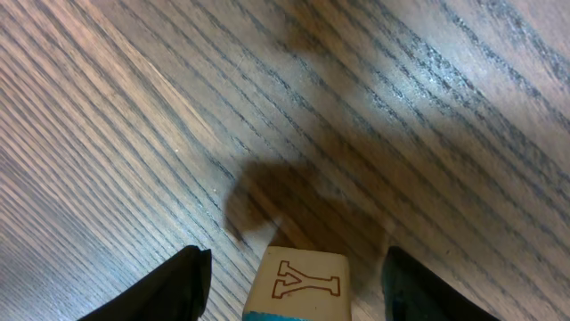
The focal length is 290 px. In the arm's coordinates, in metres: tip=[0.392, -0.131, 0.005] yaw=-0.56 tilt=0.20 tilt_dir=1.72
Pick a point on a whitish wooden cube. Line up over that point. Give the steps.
Whitish wooden cube: pixel (301, 284)
Going straight down, the gripper lands at: (283, 263)
Gap right in the picture ≈ 0.006 m
Gap up in the picture ≈ -0.001 m
Picture right, in the arm's axes = (cos(yaw), sin(yaw)) = (cos(-0.56), sin(-0.56)) = (0.847, -0.531)
Picture up, in the arm's axes = (-sin(yaw), cos(yaw)) = (0.531, 0.847)
Move = gap right * picture right + gap up * picture up = 0.006 * (0.847, -0.531) + (-0.001) * (0.531, 0.847) = (0.005, -0.004) m
Goal = tip + move = (0.392, -0.131) + (0.005, -0.004) = (0.397, -0.135) m
Distance to move = sqrt(0.005^2 + (-0.004)^2) = 0.006 m
Lined up already (within 0.02 m)? 0.006 < 0.02, so yes
